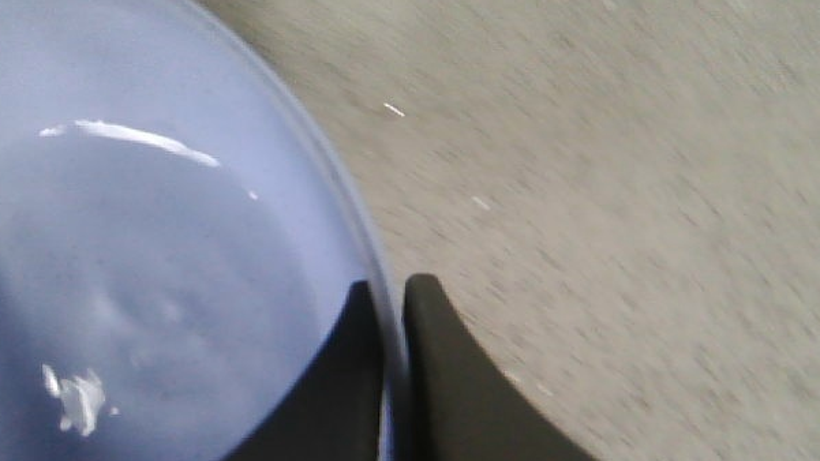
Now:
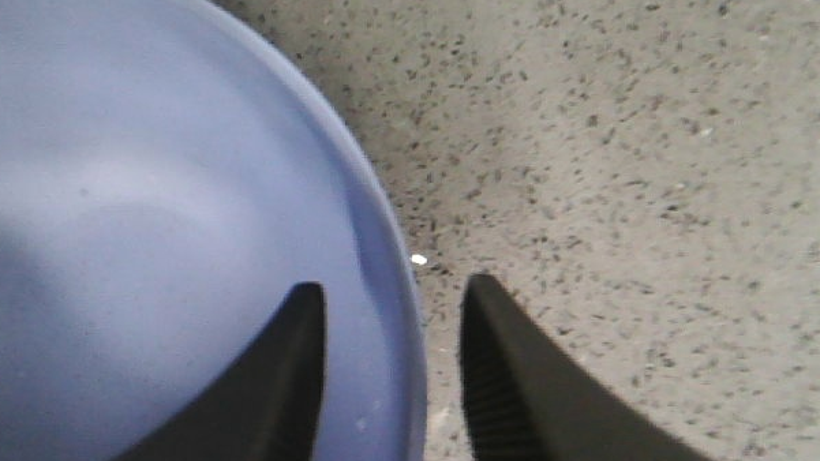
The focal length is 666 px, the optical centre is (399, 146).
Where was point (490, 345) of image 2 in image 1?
on the gripper
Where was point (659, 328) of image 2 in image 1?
[782, 460]
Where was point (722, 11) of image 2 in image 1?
out of view
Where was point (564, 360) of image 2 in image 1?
on the gripper
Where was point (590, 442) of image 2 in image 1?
on the gripper
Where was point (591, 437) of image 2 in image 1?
on the gripper
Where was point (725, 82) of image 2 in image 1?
out of view
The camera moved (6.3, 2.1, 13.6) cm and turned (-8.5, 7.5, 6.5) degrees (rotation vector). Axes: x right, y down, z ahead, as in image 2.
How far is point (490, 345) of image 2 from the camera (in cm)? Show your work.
In image 1: it moves with the camera, so can't triangulate
Depth by eye ≈ 9.1 cm
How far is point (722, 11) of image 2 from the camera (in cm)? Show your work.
In image 1: out of view, so can't triangulate
Depth by eye ≈ 19.1 cm
